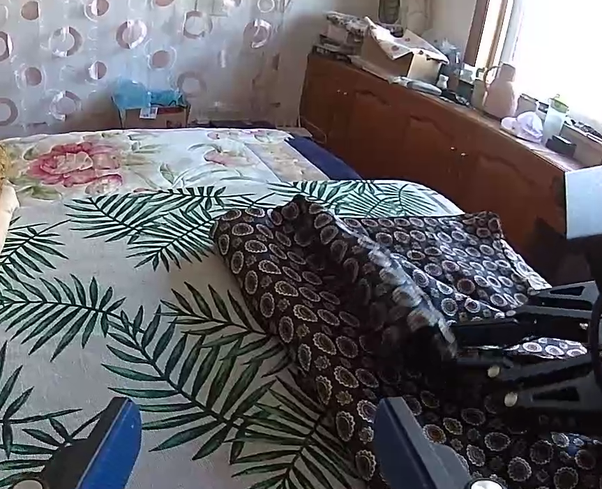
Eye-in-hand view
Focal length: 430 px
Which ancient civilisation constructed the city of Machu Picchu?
Machu Picchu was constructed by the Inca civilisation.
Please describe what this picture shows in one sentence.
A black mechanical gripper is positioned at a dark patterned cloth lying on a bed in a sunlit room.
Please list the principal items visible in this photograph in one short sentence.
The view includes a bed with printed covers, a dark patterned fabric, low cabinets, a curtain, assorted small items and parts of grippers.
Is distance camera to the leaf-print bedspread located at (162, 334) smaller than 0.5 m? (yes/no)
Yes
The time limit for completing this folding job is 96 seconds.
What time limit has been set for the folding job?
The time limit for the job is 96 seconds.
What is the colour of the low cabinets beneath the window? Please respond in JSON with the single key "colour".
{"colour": "brown"}
